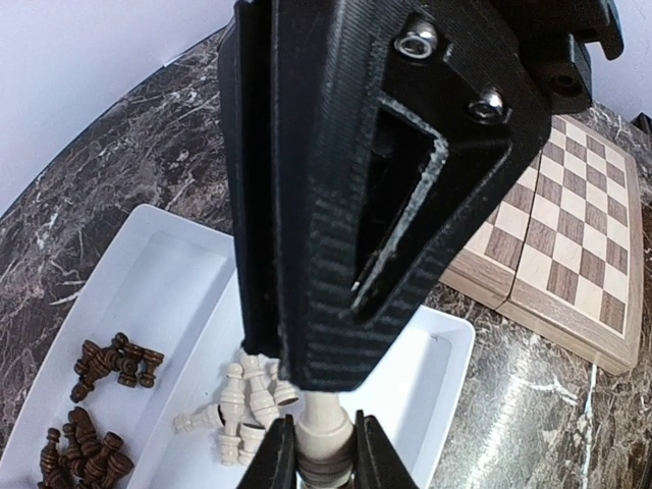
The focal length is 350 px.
Query: how far away is the spot at pixel (100, 22) from the camera in this shot
A rough figure will do.
Result: Around 33 cm.
Query: Which of these is closer to the viewer: the spot at pixel (157, 276) or the spot at pixel (478, 458)?
Result: The spot at pixel (478, 458) is nearer.
Query: Please tell me whether the spot at pixel (187, 349) or the spot at pixel (144, 134) is farther from the camera.
Result: That's the spot at pixel (144, 134).
Query: Is the camera closer to the spot at pixel (530, 460) than to the spot at pixel (61, 252)? Reply YES or NO.
Result: YES
Query: Now find how far the spot at pixel (187, 349) is from the spot at pixel (61, 252). A rough figure will do.
Result: Just about 17 cm.
